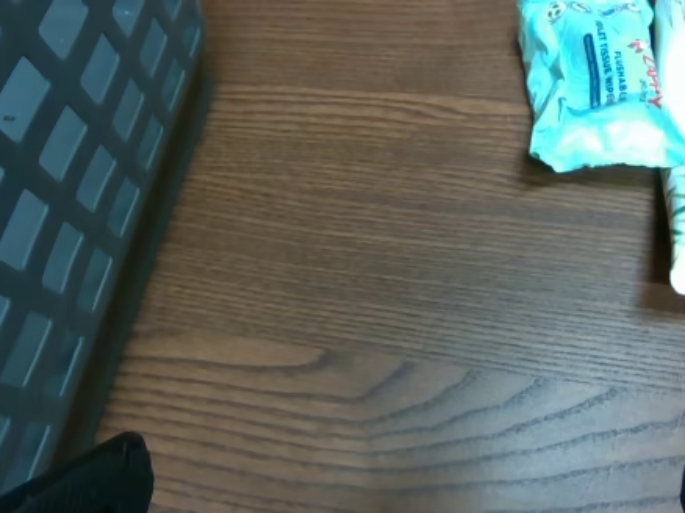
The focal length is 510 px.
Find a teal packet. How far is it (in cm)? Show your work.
Location: (602, 119)
Endpoints: (528, 86), (659, 80)
Span in the image = sqrt((659 - 528)^2 + (86 - 80)^2) = 131 px
Physical span: about 6.4 cm
Distance = focal length * physical span / span in the image = 510 * 6.4 / 131 = 24.9 cm
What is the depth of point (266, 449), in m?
0.231
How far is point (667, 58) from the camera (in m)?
0.252
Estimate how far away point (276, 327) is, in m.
0.253
